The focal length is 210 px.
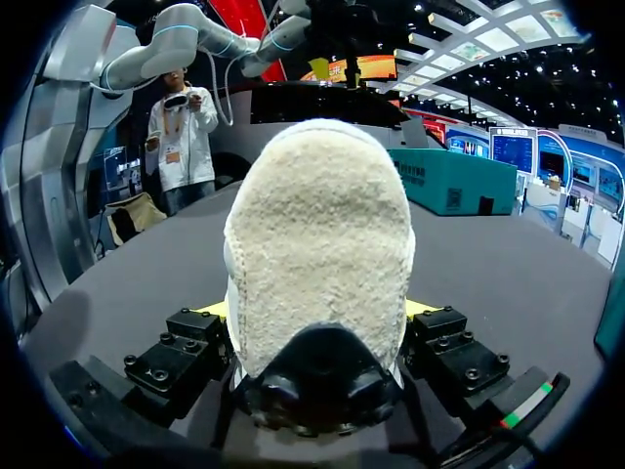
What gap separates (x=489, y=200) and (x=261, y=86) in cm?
277.5

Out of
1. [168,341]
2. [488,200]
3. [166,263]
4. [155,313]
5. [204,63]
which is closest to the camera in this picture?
[168,341]

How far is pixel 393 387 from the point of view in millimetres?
48

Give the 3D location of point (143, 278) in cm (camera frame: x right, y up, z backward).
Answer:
(-20.5, -6.4, -17.3)

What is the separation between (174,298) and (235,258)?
6.14 inches

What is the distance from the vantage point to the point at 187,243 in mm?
270

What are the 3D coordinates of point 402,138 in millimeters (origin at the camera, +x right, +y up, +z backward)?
(1148, 1159, -2446)

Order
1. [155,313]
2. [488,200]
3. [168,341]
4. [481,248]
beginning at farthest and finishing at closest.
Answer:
[488,200] > [481,248] > [155,313] > [168,341]

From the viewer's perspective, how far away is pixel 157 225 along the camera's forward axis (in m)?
0.35

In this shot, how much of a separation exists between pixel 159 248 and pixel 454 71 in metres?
7.13

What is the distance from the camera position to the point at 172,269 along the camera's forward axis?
20.2 centimetres

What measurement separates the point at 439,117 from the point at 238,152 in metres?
6.05

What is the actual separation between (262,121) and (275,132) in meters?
0.24

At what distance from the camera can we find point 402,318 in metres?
0.06

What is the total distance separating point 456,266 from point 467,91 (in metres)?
7.38

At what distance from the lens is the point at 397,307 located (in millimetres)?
60

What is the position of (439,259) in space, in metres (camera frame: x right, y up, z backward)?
(0.152, -0.043, -0.222)

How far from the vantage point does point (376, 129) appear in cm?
239.8

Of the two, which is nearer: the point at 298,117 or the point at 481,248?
the point at 481,248

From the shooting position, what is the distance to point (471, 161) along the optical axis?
34.3 cm

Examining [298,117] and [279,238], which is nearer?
[279,238]

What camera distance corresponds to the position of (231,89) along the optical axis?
2.18 metres

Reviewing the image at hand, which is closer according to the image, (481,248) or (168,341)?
(168,341)
